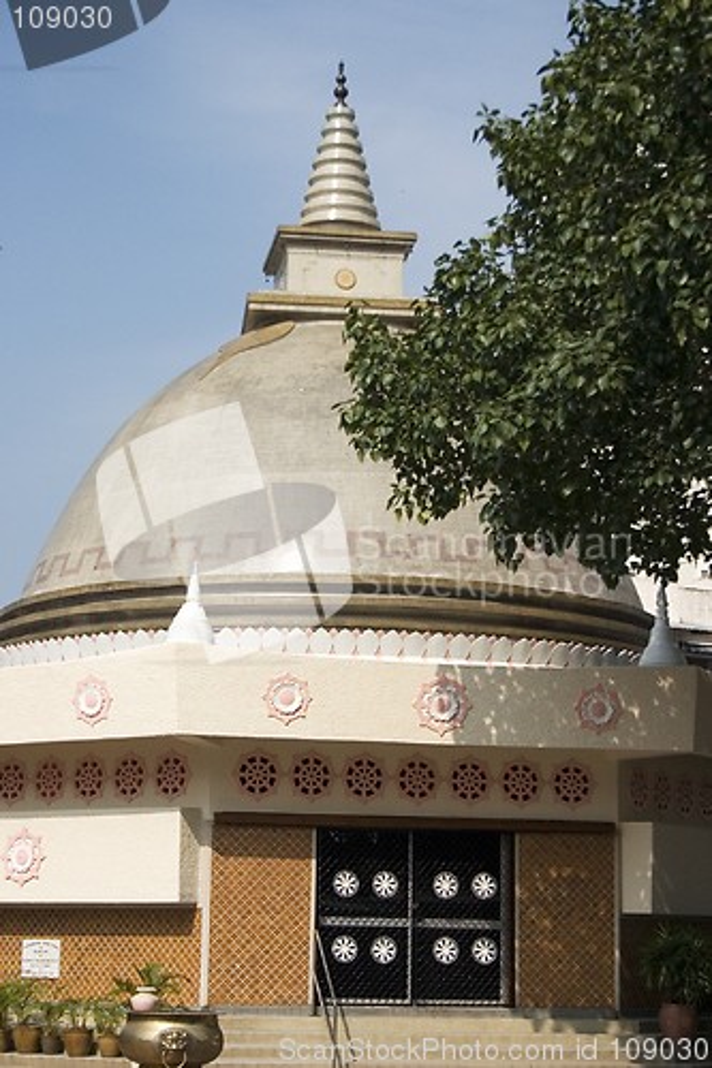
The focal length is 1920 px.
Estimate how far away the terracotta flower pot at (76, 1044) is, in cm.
1907.8
